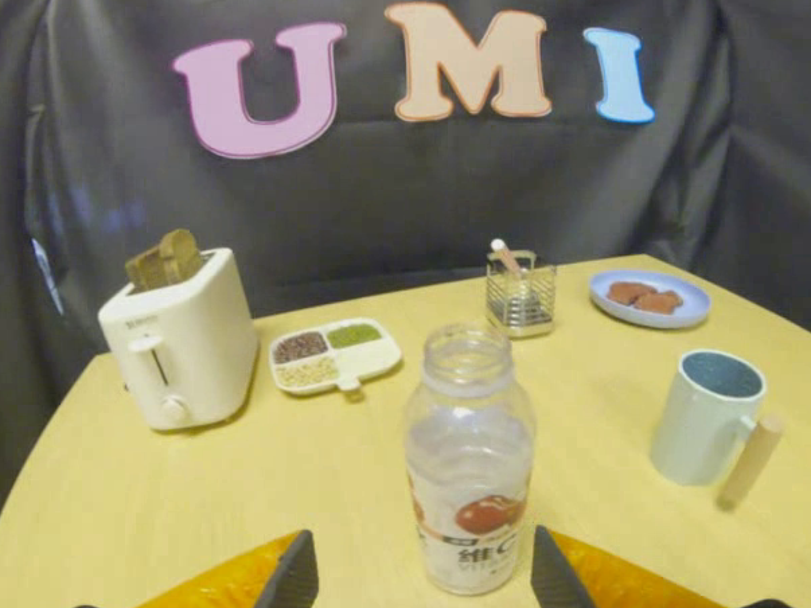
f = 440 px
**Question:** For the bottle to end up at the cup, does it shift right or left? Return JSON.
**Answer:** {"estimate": "right"}

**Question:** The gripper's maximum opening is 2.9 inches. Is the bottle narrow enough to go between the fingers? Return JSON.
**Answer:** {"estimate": true}

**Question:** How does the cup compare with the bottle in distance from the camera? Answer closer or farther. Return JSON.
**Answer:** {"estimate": "farther"}

